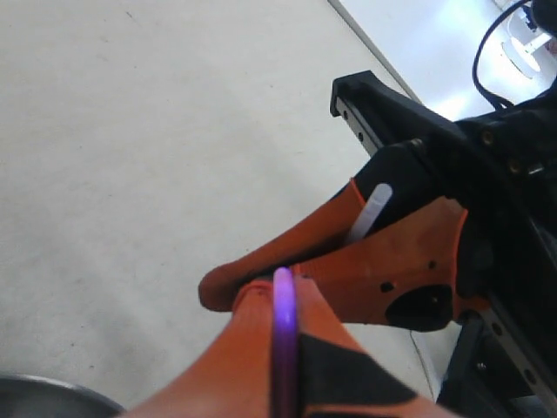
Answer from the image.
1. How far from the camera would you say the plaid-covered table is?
This image doesn't seem to have a plaid-covered table in it.
2. The surface at (315, 202) is how far from the camera?
roughly 19.2 inches
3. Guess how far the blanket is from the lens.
I can't see the blanket here.
4. So how far away from us is the purple stick in this picture?
roughly 3.6 inches
5. Could you tell me how far apart the surface at (286, 71) and the surface at (313, 402) really are?
roughly 22.5 inches
